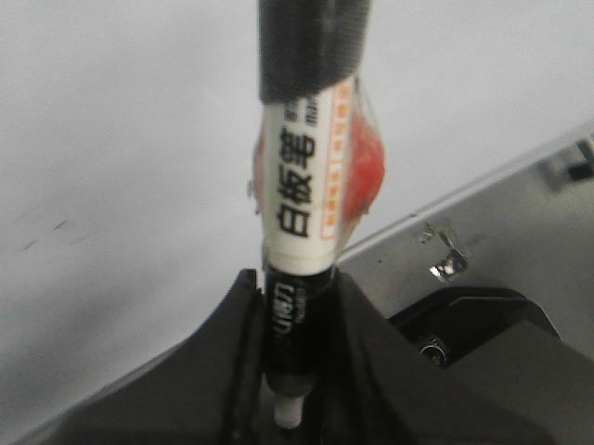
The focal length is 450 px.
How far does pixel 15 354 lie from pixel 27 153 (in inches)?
5.38

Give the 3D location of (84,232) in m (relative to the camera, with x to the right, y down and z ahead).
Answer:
(-0.103, 0.015, 0.223)

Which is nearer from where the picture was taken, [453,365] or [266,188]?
[266,188]

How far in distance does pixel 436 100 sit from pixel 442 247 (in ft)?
3.186

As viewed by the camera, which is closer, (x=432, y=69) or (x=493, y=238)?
(x=432, y=69)

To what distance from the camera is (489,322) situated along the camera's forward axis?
3.212ft

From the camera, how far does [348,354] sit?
86 millimetres

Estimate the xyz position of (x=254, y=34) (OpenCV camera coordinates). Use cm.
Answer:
(-1.8, -7.0, 19.2)

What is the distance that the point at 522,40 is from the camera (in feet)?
0.867

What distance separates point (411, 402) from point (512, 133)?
314 mm

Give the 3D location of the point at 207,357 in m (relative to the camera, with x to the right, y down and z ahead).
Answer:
(-0.015, 0.026, 0.076)

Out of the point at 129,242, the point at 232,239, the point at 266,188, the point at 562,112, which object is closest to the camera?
the point at 266,188

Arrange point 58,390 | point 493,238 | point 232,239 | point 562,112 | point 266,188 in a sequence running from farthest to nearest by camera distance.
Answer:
point 493,238 > point 562,112 > point 58,390 > point 232,239 > point 266,188

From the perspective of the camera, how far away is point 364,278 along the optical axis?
1150mm

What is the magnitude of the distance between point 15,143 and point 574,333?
4.340ft

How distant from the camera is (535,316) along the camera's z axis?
98.9 cm

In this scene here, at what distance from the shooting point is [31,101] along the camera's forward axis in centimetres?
17.3

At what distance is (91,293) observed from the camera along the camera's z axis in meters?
0.253

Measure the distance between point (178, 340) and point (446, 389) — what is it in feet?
0.936

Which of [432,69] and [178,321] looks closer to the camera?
[432,69]

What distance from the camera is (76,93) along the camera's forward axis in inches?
6.99

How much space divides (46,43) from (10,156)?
50mm

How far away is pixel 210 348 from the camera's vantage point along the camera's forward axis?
3.14 inches
